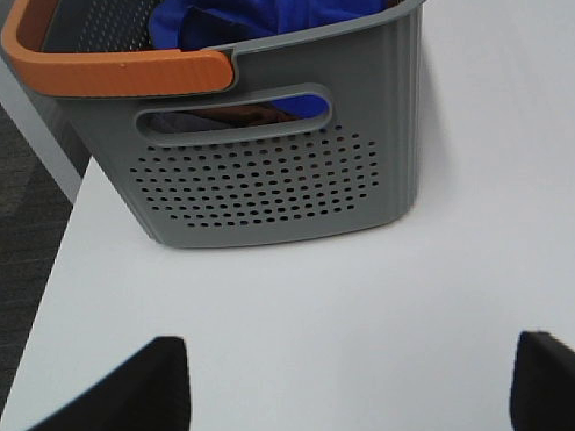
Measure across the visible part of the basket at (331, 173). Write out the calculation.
Physical span ≈ 22.3 cm
Edge pixels: (62, 109), (417, 109)
Span in pixels = 417 − 62 = 355 px
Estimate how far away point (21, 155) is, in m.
1.69
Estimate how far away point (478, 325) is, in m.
0.40
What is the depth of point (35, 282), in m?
1.38
